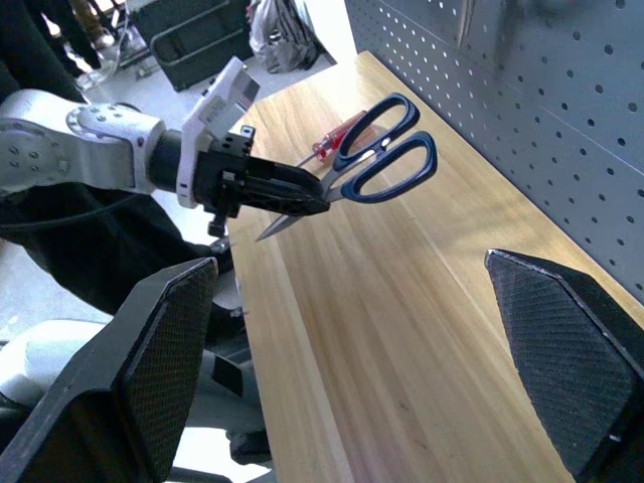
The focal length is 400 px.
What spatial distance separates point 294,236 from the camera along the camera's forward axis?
1.437ft

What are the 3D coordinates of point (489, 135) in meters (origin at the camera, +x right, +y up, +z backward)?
(0.172, 0.106, -0.392)

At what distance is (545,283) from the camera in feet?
0.257

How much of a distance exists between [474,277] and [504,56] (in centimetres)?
17.9

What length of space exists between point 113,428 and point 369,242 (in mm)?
347

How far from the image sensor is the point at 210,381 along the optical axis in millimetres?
481

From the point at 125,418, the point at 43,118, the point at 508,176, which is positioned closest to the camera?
the point at 125,418

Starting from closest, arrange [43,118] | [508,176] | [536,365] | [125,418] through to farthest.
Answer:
[125,418] < [536,365] < [43,118] < [508,176]

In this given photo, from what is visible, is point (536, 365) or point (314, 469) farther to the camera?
point (314, 469)

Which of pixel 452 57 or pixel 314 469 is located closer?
pixel 314 469

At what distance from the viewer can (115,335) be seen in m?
0.066

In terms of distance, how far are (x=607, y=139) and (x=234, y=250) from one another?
0.358 m

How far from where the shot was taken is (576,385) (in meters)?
0.069

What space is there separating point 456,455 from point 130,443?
25.8 cm

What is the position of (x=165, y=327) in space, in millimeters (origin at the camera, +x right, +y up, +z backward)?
(-27, -15, -71)

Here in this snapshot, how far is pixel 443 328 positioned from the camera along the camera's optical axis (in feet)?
1.040

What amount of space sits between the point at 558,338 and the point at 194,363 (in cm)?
7.3

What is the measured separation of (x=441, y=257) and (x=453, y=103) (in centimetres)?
18.9

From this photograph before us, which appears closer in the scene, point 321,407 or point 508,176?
point 321,407

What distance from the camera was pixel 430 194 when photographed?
409 mm

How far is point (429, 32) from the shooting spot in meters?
0.417

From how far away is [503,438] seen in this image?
258mm

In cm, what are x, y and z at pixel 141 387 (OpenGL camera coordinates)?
(-2.8, -2.3, -6.3)
